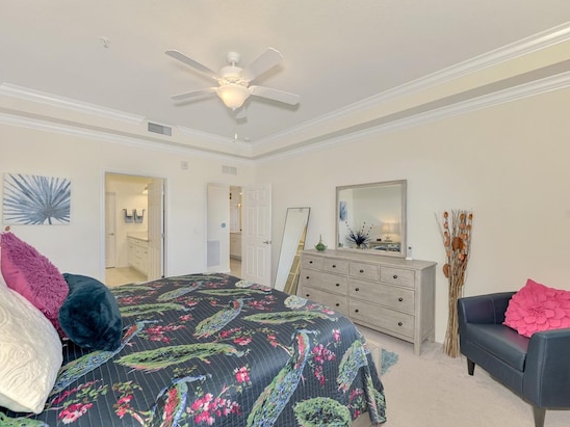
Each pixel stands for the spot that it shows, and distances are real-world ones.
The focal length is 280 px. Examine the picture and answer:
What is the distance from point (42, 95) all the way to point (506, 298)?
529 centimetres

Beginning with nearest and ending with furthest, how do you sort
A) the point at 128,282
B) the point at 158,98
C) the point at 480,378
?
1. the point at 480,378
2. the point at 158,98
3. the point at 128,282

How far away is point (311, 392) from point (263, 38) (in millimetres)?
2484

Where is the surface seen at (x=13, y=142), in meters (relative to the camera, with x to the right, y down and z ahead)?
(-3.35, -0.87, 3.19)

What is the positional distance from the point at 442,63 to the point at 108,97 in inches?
143

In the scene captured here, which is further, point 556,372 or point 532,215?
point 532,215

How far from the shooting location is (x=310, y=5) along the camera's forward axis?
1911 millimetres

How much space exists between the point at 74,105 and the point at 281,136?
2934 millimetres

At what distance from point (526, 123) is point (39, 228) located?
5549 mm

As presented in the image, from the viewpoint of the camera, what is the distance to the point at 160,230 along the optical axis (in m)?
4.54

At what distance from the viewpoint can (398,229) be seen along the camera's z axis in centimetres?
351

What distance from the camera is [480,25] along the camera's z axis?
2179 mm

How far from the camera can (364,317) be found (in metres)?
3.27

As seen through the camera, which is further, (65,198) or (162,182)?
(162,182)

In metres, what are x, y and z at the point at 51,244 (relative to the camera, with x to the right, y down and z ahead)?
(-3.07, 0.41, 3.44)

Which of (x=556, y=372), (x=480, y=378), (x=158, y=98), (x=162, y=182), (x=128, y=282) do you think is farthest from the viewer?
(x=128, y=282)

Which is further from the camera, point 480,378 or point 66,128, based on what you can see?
point 66,128

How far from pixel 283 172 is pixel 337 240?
170cm

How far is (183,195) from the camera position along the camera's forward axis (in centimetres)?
473

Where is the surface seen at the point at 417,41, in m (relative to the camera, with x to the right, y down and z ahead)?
(1.08, -1.41, 2.33)

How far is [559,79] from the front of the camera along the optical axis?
253cm

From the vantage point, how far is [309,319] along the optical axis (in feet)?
5.57

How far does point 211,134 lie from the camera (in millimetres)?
4724
